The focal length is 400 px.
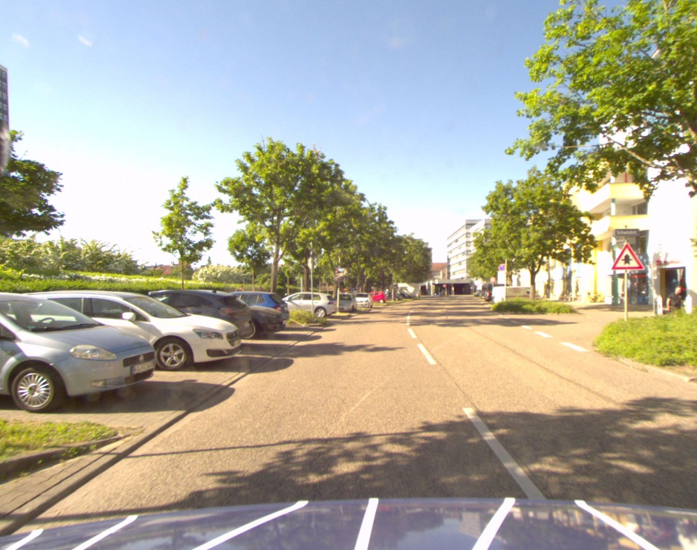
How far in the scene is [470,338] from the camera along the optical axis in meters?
12.6

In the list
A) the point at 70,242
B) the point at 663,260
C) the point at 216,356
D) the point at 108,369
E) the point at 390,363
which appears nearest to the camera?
the point at 108,369

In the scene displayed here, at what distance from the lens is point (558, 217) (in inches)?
1102

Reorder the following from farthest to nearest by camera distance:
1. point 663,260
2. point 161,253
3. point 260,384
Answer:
point 663,260, point 161,253, point 260,384

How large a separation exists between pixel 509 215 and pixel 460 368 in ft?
90.5

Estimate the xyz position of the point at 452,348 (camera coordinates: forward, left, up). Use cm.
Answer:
(1049, -281, -198)

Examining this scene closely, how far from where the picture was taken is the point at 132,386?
18.8ft

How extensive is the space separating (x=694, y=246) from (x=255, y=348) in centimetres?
3217

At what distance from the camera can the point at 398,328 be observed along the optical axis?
16056 mm

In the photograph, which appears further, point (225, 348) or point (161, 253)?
point (161, 253)

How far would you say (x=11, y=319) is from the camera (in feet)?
21.0

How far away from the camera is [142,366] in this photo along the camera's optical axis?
609cm

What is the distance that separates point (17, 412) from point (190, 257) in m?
16.4

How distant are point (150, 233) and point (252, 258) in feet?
38.5

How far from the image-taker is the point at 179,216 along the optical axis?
19870 mm

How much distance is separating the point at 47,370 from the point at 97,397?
0.65 meters

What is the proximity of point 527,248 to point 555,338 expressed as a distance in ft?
52.4

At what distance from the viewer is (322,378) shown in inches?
303

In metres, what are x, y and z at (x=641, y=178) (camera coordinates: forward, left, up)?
(10.89, -8.22, 2.67)

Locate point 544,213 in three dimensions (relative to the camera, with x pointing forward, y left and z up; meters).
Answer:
(30.83, -15.44, 4.75)

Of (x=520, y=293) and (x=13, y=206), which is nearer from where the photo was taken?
(x=13, y=206)

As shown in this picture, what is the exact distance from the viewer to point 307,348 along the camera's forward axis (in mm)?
11912

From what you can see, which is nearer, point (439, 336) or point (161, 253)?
point (439, 336)
